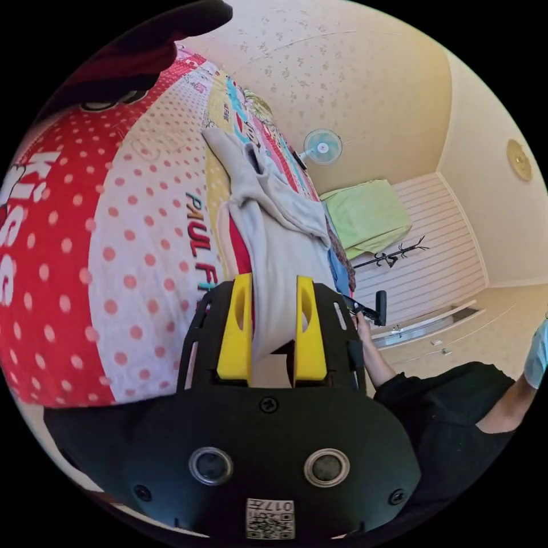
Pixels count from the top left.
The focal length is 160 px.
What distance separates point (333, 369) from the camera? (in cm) Maybe 6.2 centimetres.
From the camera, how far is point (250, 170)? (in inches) Somewhere near 7.9 inches.
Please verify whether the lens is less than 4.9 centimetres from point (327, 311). no
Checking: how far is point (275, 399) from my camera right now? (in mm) Depth: 48 millimetres.
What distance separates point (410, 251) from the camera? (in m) About 1.896 metres from the camera.
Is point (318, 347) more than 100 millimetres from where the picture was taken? no
